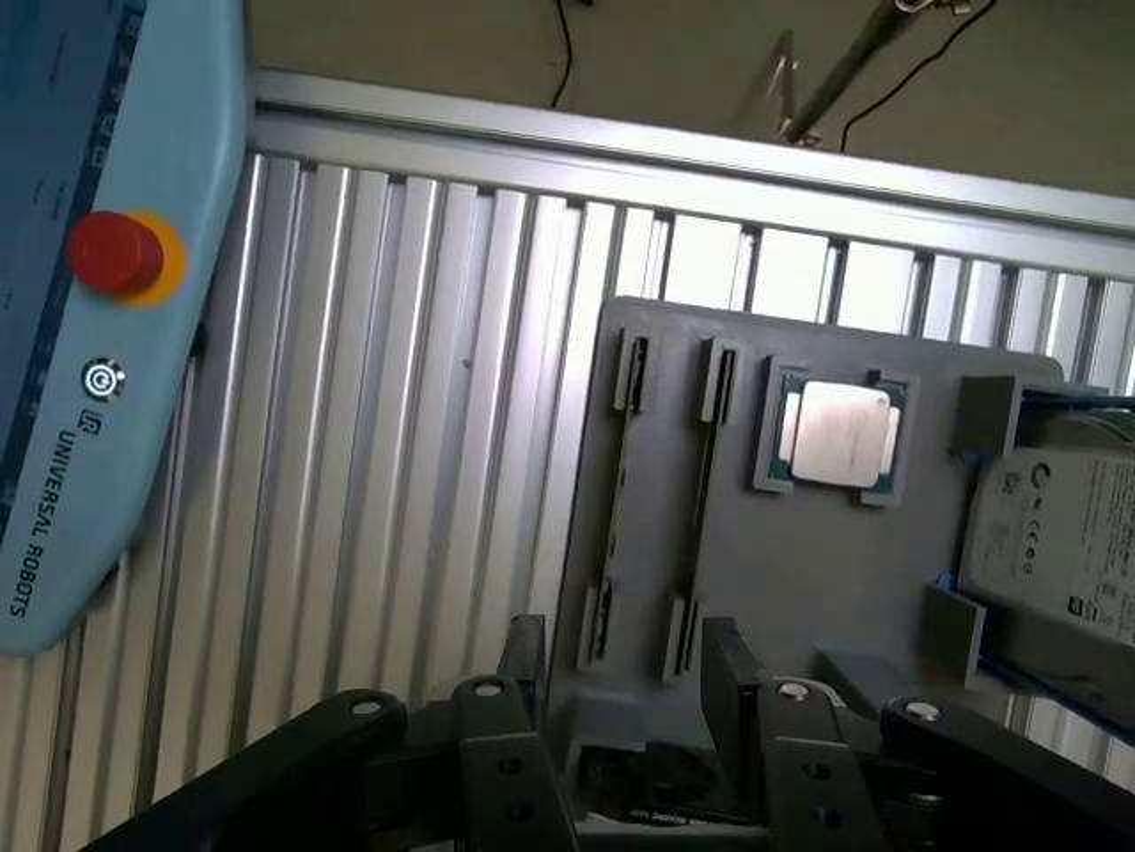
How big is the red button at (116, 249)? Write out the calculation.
Physical size ≈ 2.9 cm
Endpoints: (97, 290), (132, 218)
Size in pixels = √((132 - 97)² + (290 - 218)²) = 80 px
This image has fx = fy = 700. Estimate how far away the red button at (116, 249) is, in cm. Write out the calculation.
Distance from the camera = focal length · physical size / size in pixels = 700 · 2.9 / 80 = 25.4 cm
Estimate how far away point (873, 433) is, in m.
0.295
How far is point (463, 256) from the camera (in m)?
0.312
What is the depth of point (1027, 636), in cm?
26.0
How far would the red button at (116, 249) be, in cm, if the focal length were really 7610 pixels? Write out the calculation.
Distance from the camera = focal length · physical size / size in pixels = 7610 · 2.9 / 80 = 275.9 cm
